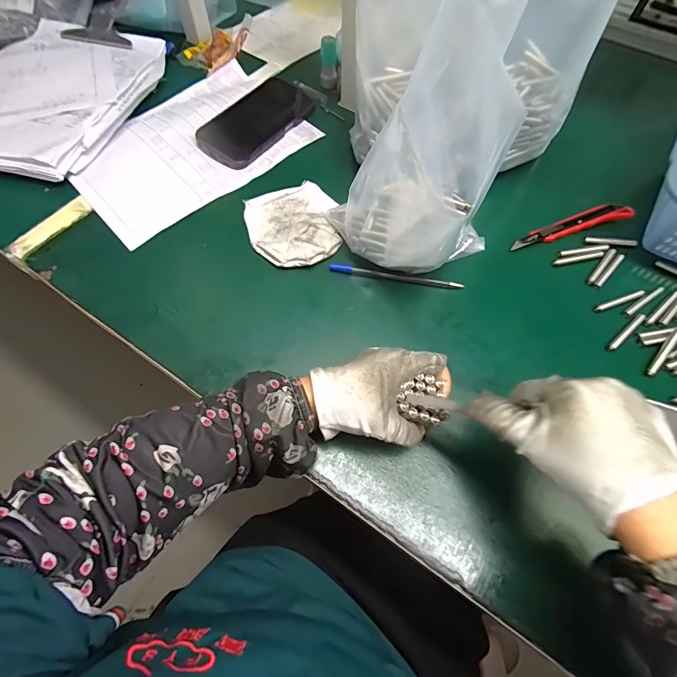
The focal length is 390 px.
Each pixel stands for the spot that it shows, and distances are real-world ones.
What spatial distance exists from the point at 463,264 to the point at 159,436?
34.4 centimetres

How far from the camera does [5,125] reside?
1.632ft

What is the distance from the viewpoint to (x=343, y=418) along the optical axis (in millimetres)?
299

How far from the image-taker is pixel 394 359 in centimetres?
30.5

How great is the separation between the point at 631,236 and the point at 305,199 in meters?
0.38

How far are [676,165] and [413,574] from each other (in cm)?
55.0

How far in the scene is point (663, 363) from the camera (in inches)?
14.81

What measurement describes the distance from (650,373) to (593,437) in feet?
0.73

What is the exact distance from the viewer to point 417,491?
1.056ft

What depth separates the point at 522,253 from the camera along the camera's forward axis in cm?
44.3

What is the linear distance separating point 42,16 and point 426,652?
3.661 ft

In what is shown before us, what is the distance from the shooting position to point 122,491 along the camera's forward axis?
26.3cm

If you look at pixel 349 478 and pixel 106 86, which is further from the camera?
pixel 106 86

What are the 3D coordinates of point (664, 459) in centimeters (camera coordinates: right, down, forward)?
(17.4, 6.5, 20.8)

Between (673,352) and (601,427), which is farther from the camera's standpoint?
(673,352)

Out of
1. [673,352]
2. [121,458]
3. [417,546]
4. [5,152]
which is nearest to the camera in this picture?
[121,458]

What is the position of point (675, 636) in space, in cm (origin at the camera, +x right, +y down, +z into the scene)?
(15.1, 13.3, 17.5)

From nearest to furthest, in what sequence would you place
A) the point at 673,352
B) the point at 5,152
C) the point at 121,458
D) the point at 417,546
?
the point at 121,458 < the point at 417,546 < the point at 673,352 < the point at 5,152

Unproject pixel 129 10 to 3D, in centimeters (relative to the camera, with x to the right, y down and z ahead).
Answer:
(-33.7, -53.1, 63.2)

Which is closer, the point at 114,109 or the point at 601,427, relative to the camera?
the point at 601,427

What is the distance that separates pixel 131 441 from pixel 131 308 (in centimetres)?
18.6

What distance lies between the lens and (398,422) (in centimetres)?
30.1

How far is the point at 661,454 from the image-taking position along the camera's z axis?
0.21m
